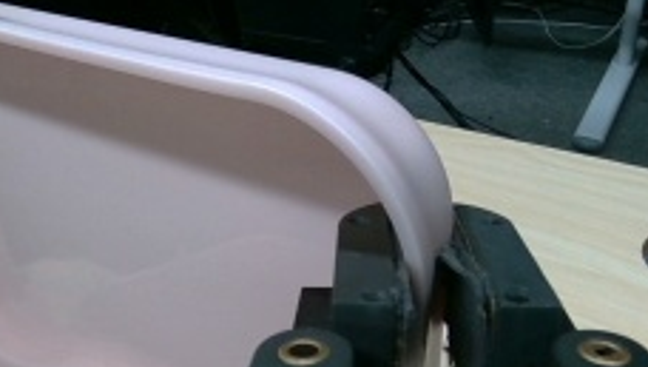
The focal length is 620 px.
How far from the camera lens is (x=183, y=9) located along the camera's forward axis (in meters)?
1.641

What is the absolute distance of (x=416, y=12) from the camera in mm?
1982

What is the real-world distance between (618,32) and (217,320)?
193.6cm

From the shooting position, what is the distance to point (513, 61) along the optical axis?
5.889 feet

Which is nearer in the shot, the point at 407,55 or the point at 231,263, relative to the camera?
the point at 231,263

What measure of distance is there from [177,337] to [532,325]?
0.136 meters

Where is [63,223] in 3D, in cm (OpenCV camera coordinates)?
(-8.0, 1.3, 19.5)

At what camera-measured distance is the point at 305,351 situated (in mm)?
71

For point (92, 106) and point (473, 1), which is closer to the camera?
point (92, 106)

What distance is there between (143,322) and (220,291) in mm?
38

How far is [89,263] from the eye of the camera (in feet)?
0.644

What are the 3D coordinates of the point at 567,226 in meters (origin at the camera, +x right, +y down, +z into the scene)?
(0.175, 0.031, 0.432)

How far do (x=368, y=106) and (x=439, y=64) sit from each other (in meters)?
1.809

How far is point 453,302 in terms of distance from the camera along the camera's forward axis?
8.7 centimetres

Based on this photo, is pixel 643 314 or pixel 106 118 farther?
pixel 643 314

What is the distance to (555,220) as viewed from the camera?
43.8 cm

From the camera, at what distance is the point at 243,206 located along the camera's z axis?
15.0cm

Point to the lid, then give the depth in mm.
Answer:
[92, 217], 188 mm
